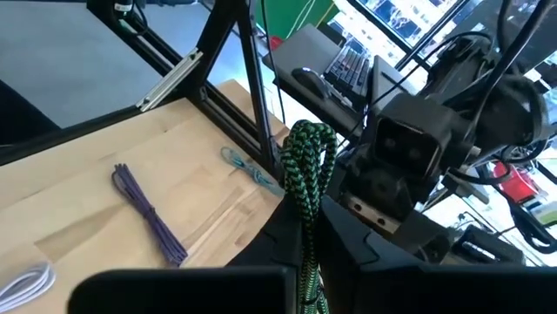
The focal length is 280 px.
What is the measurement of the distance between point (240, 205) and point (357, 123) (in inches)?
18.09

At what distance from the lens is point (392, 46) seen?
3.088 m

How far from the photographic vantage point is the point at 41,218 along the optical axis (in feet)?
1.054

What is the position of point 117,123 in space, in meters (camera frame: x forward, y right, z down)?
(0.460, -0.273, -0.057)

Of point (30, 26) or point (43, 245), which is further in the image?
point (30, 26)

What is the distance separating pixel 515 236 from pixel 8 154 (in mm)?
3872

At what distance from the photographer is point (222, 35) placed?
50.6 centimetres

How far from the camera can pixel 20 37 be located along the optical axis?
142.6cm

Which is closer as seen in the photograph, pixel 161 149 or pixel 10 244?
pixel 10 244

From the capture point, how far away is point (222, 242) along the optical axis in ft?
1.413

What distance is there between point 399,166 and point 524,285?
0.183 metres

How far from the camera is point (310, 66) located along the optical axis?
2.997ft

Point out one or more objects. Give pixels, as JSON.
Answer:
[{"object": "green cable", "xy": [306, 170]}]

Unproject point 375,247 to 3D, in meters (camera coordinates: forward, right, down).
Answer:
(0.065, 0.021, 0.021)

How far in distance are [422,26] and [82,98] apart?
3.088 meters

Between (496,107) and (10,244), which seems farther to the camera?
(10,244)

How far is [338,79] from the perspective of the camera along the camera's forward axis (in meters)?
0.906

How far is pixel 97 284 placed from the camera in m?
0.035
